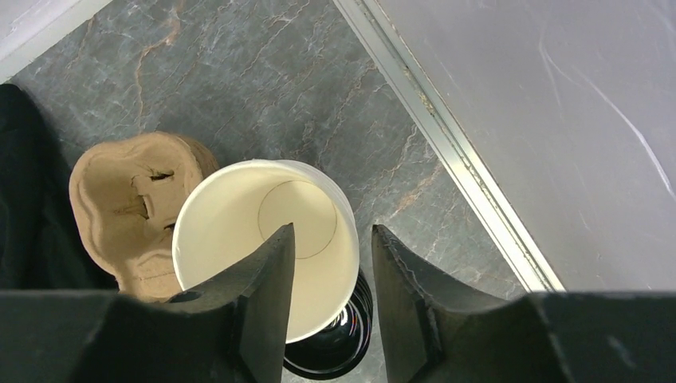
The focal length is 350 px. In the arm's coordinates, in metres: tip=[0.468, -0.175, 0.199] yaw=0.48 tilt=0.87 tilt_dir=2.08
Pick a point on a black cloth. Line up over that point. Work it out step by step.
Black cloth: pixel (45, 261)
Spot straight below the gripper: (342, 206)
Error right in the image ≈ -0.253 m
Error up in the image ≈ -0.045 m
Image right, in the arm's axes = (cos(yaw), sin(yaw)) = (cos(0.48), sin(0.48)) = (0.887, 0.462)
Image up, in the arm's axes = (-sin(yaw), cos(yaw)) = (-0.462, 0.887)
Move = error right × image right + error up × image up = -0.253 × (0.887, 0.462) + (-0.045) × (-0.462, 0.887) = (-0.204, -0.157) m
Target = tip + move = (0.468, -0.175) + (-0.204, -0.157) = (0.264, -0.332) m
Length of the move = √((-0.204)² + (-0.157)²) = 0.257 m
Lined up to begin with (within 0.02 m)? 0.257 ≥ 0.02, so no
